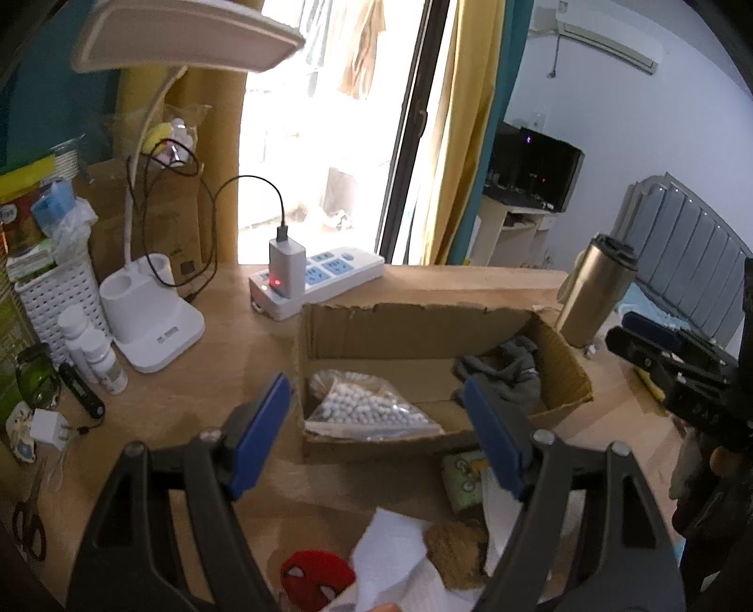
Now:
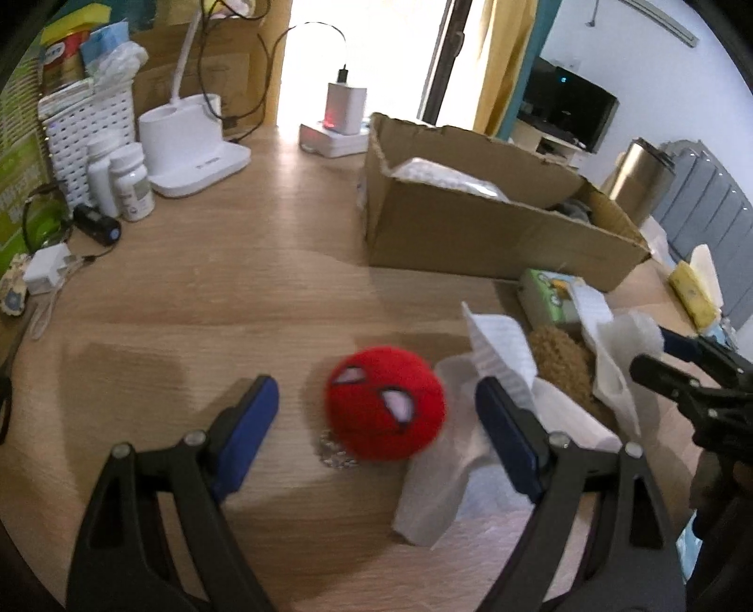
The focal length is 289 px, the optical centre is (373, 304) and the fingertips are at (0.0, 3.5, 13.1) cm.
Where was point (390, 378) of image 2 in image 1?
[320, 577]
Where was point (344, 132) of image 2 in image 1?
[288, 295]
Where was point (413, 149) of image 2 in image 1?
[347, 333]
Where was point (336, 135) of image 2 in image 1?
[280, 300]
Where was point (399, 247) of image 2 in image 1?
[326, 458]
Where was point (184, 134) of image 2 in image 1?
[142, 307]
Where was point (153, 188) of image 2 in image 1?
[124, 363]
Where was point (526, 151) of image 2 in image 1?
[468, 302]
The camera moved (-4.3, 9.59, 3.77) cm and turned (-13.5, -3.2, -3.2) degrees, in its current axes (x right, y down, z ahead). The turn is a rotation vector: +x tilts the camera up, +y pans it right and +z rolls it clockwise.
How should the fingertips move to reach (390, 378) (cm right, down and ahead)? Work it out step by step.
In image 1: (320, 577)
Lens distortion: too large to triangulate
Depth ≈ 10.4 cm
Right of the camera = (x - centre x) · depth / focal length = (390 - 373) · 10.4 / 289 = 0.6 cm
Down from the camera = (y - centre y) · depth / focal length = (378 - 304) · 10.4 / 289 = 2.7 cm
Offset = (right, down, depth) - fingertips = (0.6, 2.7, 10.4) - (0.0, 3.5, 13.1) = (0.6, -0.8, -2.7) cm
Between the fingers? maybe
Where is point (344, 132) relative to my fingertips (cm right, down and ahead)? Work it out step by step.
In image 1: (288, 295)
Lens distortion: too large to triangulate
Depth ≈ 26.7 cm
Right of the camera ≈ -3.1 cm
Down from the camera ≈ -18.2 cm
Offset = (right, down, depth) - fingertips = (-3.1, -18.2, 26.7) - (0.0, 3.5, 13.1) = (-3.1, -21.7, 13.6) cm
Between the fingers? no
